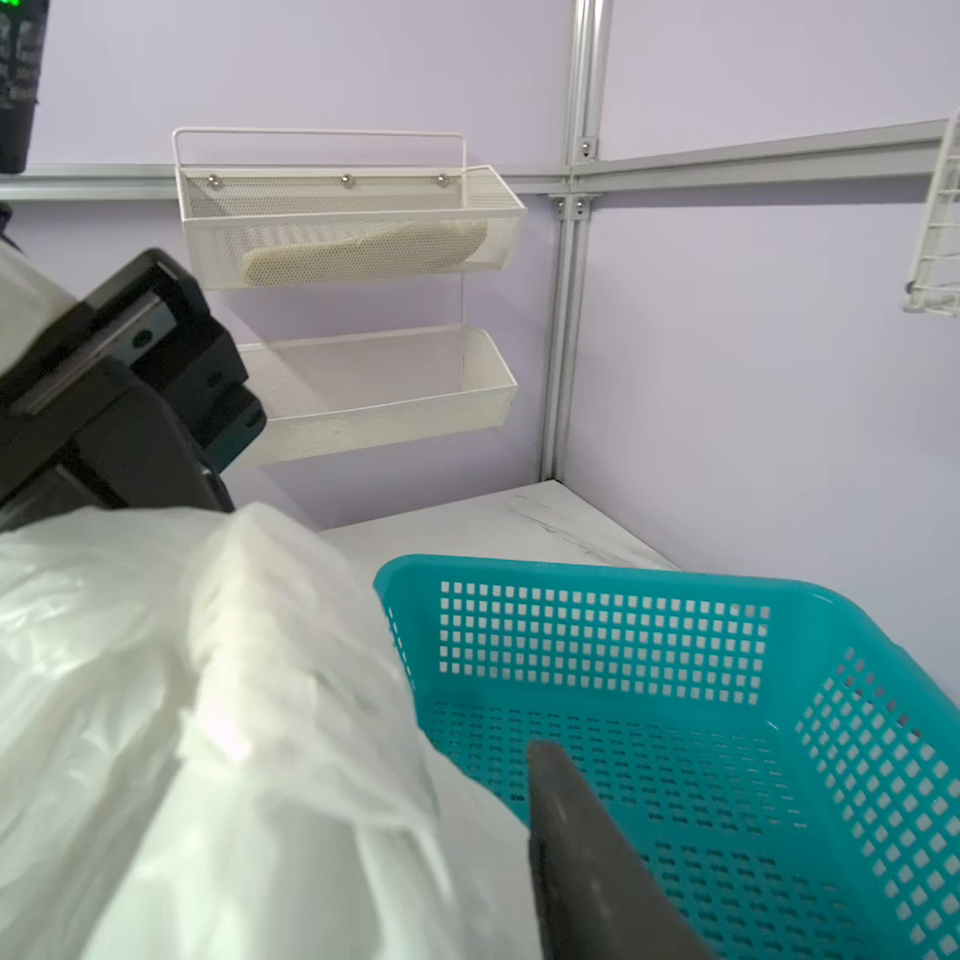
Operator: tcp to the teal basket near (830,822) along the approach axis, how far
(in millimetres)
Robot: around 149 mm
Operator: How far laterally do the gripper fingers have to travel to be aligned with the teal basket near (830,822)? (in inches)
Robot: 10.9 in right
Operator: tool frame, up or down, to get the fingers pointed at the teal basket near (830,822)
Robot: down
